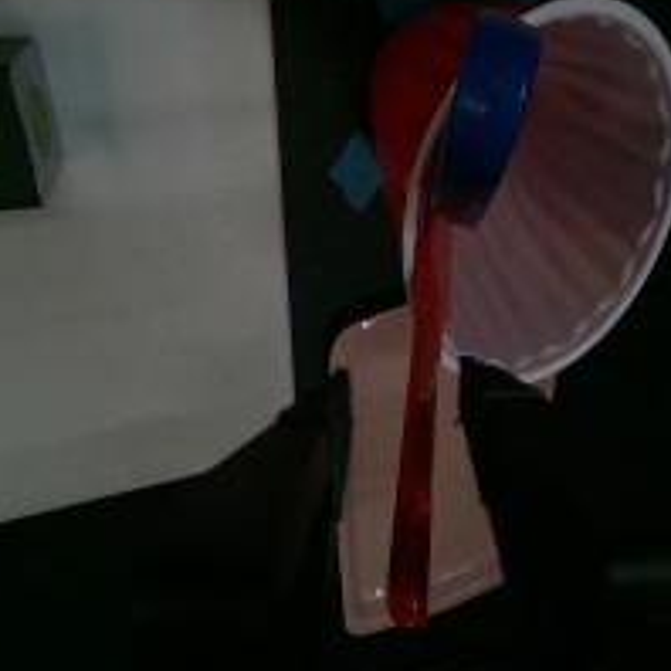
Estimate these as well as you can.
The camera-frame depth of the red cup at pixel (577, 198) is 21.3 cm.
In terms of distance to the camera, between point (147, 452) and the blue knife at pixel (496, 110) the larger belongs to point (147, 452).
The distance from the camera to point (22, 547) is 32.1 cm.
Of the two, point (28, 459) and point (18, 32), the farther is point (28, 459).
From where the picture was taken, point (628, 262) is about 19.3 cm away.
